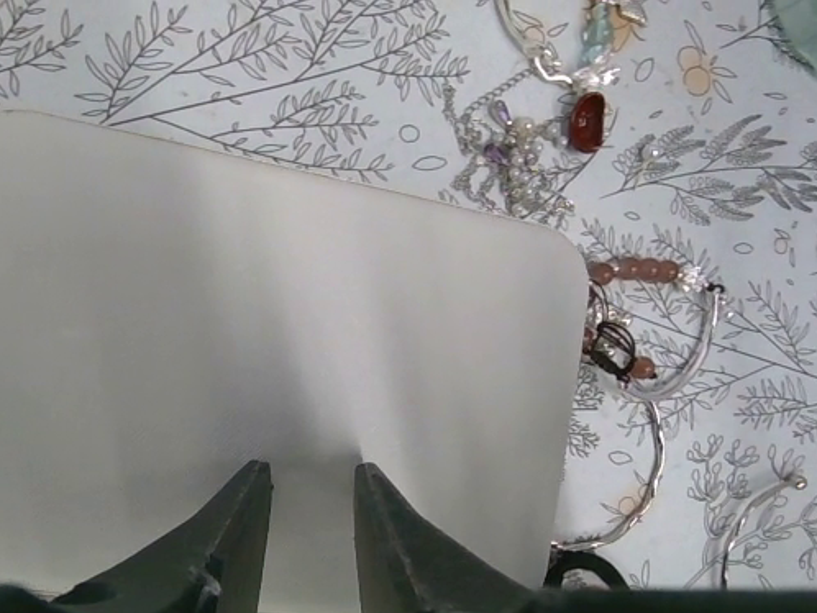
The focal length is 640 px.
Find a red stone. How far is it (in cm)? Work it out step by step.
Location: (589, 112)
Opposite edges: (584, 151), (589, 93)
Span in pixels = sqrt((589 - 584)^2 + (151 - 93)^2) = 58 px
Actual span ≈ 1.8 cm
Depth = focal length * actual span / span in pixels = 640 * 1.8 / 58 = 19.9 cm
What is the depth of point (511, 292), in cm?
15.9
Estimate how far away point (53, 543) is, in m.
0.143
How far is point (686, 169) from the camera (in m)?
0.223
